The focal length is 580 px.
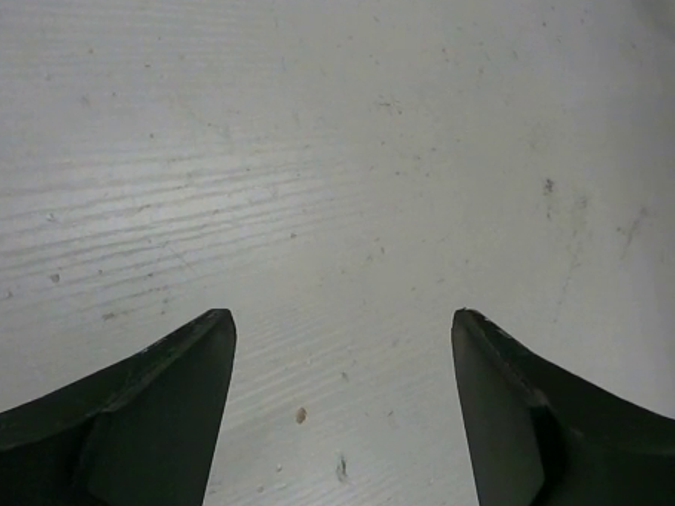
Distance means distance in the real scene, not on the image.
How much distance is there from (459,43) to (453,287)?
0.440 feet

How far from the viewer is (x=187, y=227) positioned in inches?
8.30

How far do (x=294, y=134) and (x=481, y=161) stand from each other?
11.1 centimetres

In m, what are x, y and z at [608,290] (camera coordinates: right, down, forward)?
(0.164, 0.022, 0.342)

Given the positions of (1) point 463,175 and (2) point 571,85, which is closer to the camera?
(1) point 463,175

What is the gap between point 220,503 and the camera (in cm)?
19.8

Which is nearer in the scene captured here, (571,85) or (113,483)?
(113,483)

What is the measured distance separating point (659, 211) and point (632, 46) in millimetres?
125

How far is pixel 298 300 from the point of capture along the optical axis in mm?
229

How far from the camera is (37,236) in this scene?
0.605ft

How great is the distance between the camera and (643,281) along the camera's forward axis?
14.33 inches

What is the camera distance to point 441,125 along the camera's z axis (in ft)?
0.953

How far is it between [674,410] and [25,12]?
40.0cm

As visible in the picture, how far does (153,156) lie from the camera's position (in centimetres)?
20.9

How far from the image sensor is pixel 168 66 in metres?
0.219

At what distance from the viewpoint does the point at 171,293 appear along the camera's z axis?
0.667 ft

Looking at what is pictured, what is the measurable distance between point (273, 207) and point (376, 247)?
51 millimetres

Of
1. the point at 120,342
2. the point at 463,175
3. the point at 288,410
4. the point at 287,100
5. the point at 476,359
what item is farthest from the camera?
the point at 463,175

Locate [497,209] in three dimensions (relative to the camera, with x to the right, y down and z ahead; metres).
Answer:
(0.084, -0.023, 0.301)

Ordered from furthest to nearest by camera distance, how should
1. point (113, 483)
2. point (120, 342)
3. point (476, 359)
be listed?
point (120, 342) > point (476, 359) > point (113, 483)

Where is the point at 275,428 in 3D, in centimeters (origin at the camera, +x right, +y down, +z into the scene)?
(-2.3, 6.5, 21.4)

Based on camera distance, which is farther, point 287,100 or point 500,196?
point 500,196

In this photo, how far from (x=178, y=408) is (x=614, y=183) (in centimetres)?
34.1
